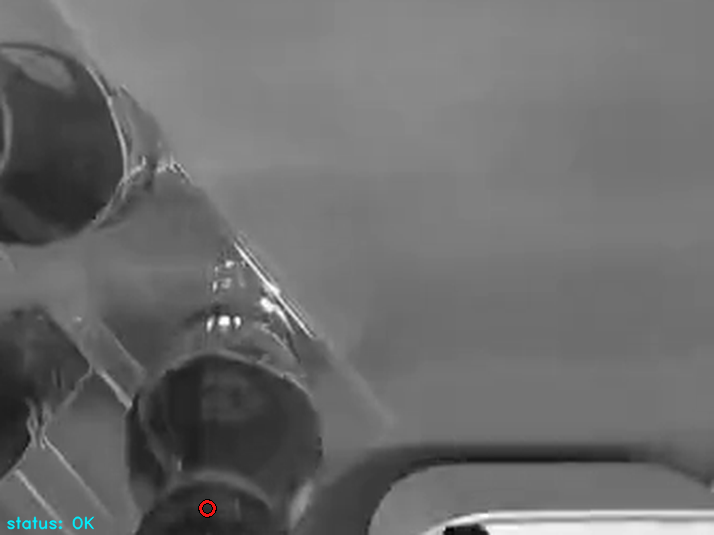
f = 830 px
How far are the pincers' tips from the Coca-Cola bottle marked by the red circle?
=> 0.017 m
